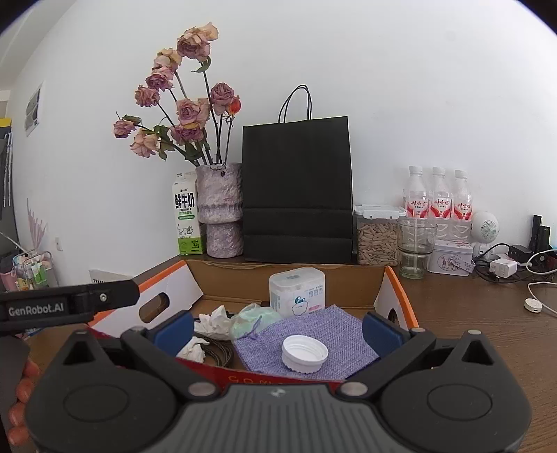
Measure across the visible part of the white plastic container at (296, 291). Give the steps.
Physical size ≈ 6.5 cm
Edge pixels: (269, 295), (325, 288)
Size in pixels = √((325 - 269)² + (295 - 288)²) = 56 px
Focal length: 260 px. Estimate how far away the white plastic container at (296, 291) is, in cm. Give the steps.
Distance = focal length × physical size / size in pixels = 260 × 6.5 / 56 = 30.2 cm
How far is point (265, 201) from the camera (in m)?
0.58
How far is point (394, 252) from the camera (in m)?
0.52
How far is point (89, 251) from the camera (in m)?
1.04
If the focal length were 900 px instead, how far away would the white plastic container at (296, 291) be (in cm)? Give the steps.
Distance = focal length × physical size / size in pixels = 900 × 6.5 / 56 = 104.5 cm
